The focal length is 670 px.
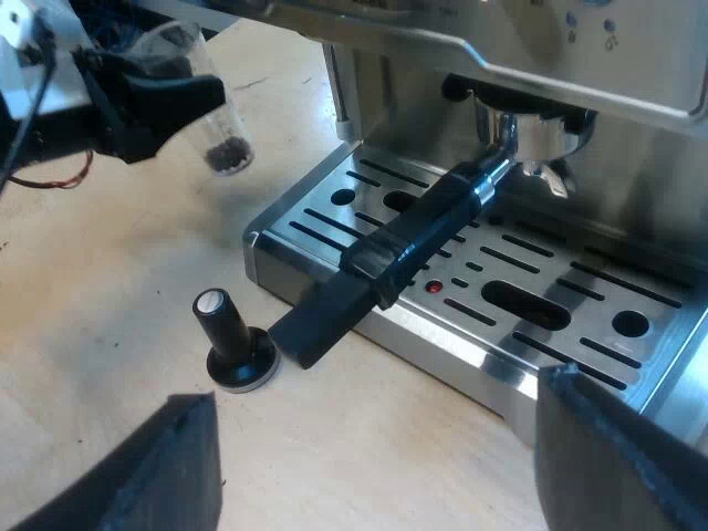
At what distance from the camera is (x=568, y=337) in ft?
1.244

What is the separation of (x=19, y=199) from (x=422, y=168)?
1.413 ft

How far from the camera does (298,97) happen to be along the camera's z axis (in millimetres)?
711

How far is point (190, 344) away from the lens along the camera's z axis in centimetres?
50.9

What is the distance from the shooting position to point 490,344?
386 mm

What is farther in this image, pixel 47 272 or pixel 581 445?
pixel 47 272

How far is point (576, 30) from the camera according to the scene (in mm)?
217

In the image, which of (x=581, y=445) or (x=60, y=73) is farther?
(x=60, y=73)

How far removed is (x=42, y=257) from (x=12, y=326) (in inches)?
3.17

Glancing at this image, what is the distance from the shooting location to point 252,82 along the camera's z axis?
75.0 centimetres

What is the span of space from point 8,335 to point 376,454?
1.094ft

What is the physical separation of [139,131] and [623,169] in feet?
0.974

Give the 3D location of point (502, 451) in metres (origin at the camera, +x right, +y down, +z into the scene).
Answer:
(0.082, 0.103, 0.403)

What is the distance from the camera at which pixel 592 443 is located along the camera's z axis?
0.308 ft

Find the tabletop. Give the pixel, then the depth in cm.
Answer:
(111, 288), 56.9 cm

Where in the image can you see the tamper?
(235, 353)

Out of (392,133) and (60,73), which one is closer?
(60,73)

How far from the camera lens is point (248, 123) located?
27.45 inches

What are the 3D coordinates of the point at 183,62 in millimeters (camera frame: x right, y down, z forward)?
(-126, -151, 476)
